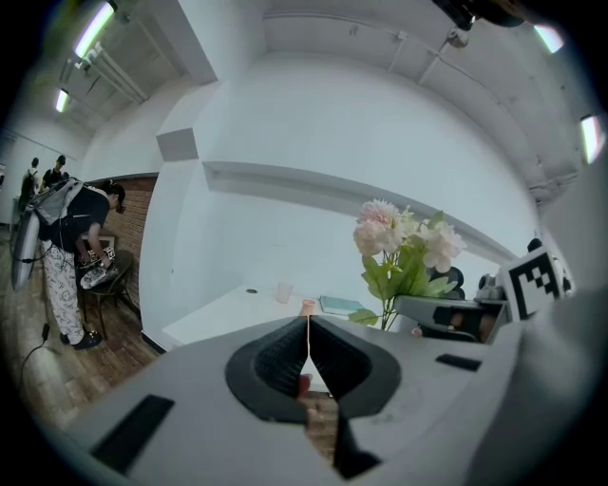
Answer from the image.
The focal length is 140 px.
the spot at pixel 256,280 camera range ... 868mm
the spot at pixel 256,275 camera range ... 869mm
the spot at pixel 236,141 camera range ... 747mm
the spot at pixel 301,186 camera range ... 890mm
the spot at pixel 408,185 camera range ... 726mm
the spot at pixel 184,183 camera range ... 708mm
